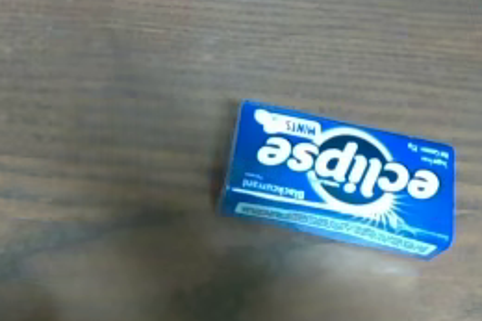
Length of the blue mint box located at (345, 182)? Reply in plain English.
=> From one end to the other, the blue mint box located at (345, 182) is roughly 3 in.
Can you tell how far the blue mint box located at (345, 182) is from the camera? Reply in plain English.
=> The blue mint box located at (345, 182) is at a depth of 8 in.
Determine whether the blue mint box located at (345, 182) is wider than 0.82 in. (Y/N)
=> Y.
